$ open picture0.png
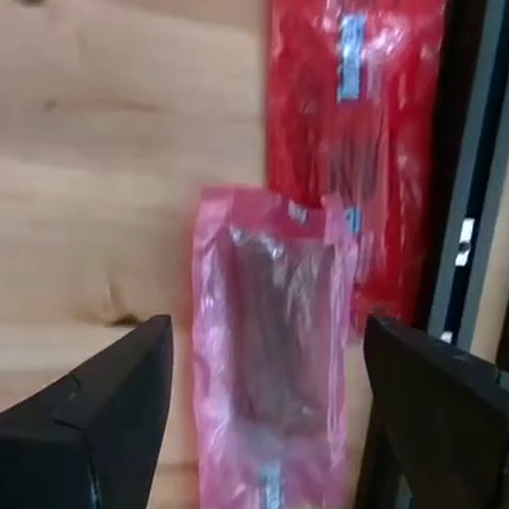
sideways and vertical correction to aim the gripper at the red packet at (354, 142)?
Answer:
2.7 centimeters to the right and 3.8 centimeters up
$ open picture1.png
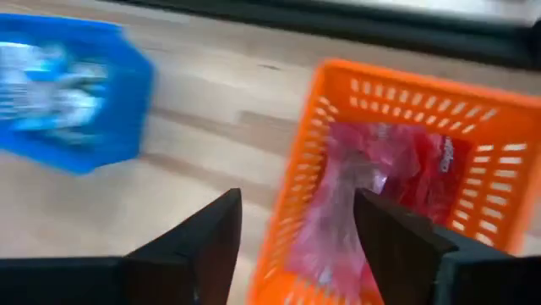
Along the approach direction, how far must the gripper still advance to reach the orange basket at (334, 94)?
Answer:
7.9 centimeters
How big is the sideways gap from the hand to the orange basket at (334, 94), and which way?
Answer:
2.6 centimeters to the right
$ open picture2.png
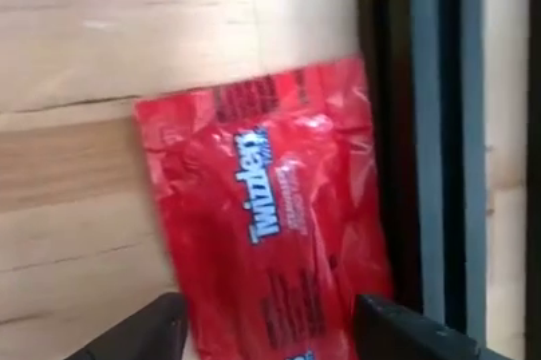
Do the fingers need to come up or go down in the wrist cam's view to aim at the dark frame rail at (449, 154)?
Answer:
up
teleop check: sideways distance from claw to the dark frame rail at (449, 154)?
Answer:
3.9 centimeters to the right
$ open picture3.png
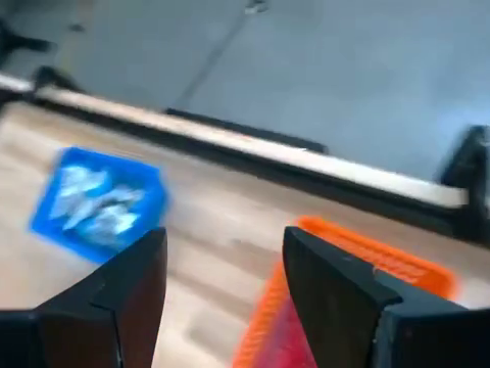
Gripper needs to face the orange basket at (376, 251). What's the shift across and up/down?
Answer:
12.4 centimeters to the right and 8.0 centimeters down
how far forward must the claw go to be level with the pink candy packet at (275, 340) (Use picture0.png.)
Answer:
3.0 centimeters
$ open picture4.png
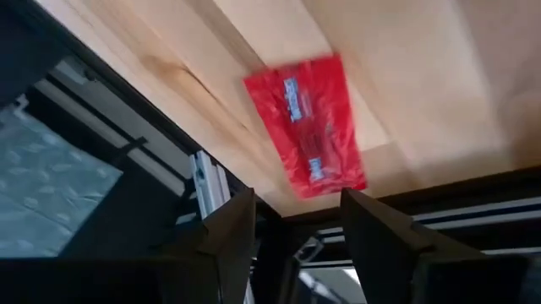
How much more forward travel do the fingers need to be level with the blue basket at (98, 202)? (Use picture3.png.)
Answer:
25.4 centimeters
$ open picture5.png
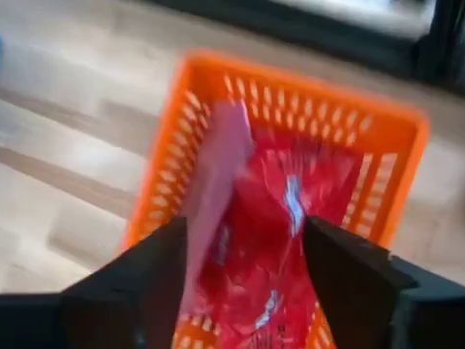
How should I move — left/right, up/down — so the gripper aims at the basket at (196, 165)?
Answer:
2.3 centimeters to the left and 0.2 centimeters up
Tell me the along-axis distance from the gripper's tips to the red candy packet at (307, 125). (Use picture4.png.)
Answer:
6.2 centimeters
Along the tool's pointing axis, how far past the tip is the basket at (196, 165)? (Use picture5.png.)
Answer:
6.1 centimeters
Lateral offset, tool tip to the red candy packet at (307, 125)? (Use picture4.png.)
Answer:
0.8 centimeters to the right
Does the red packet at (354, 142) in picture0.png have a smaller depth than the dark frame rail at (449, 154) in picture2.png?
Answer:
no
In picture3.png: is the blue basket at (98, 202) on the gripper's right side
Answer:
no
